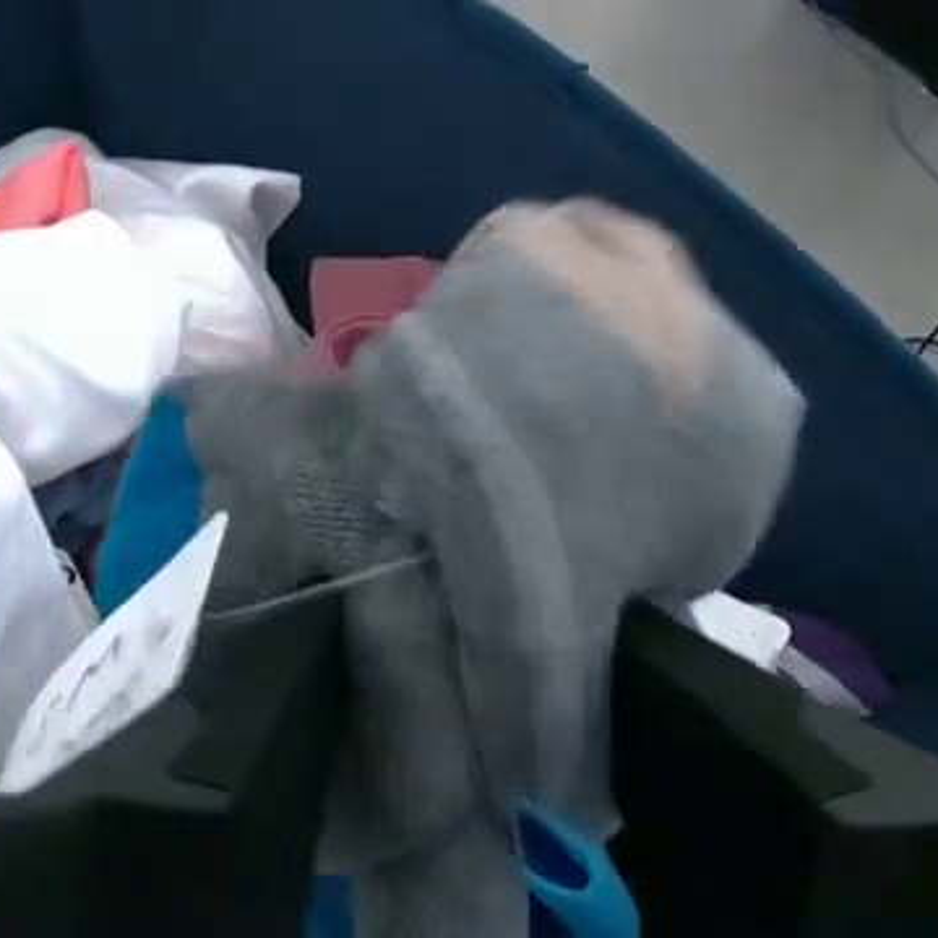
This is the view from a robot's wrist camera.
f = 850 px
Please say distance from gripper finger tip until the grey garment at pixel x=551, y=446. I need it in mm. 34 mm
